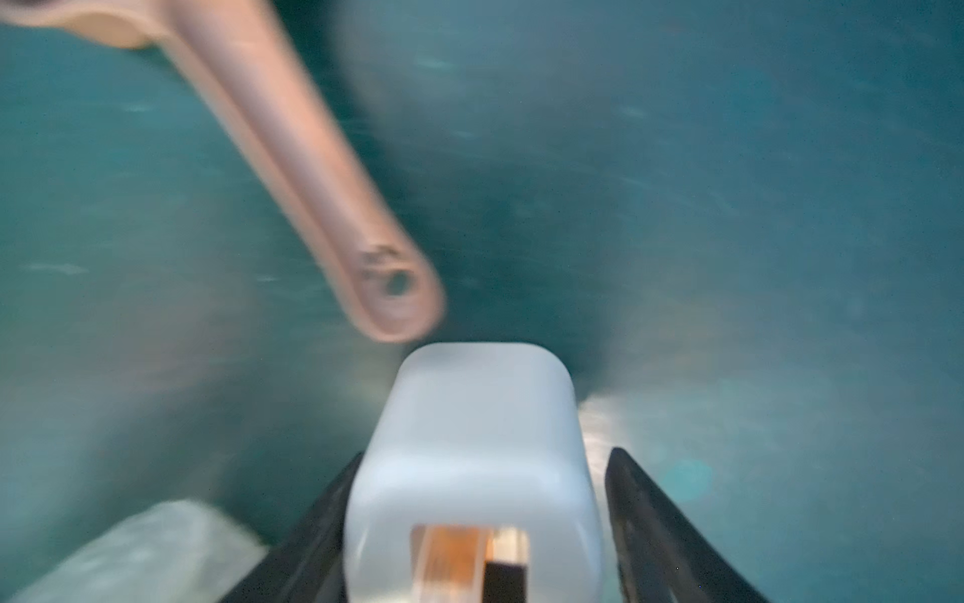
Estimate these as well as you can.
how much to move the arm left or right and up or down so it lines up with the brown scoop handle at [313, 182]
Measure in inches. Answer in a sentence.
Before approaching the brown scoop handle at [313, 182], the arm must first move 1.7 inches to the left and 2.9 inches up.
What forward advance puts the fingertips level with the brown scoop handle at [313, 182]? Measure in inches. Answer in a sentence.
Along the tool axis, the brown scoop handle at [313, 182] sits beyond the tool tip by 0.9 inches.
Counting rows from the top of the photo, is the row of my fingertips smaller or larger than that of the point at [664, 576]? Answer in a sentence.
The row number is smaller for the fingertips.
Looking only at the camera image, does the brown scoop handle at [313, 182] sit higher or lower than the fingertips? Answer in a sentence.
The brown scoop handle at [313, 182] is higher in the camera image.
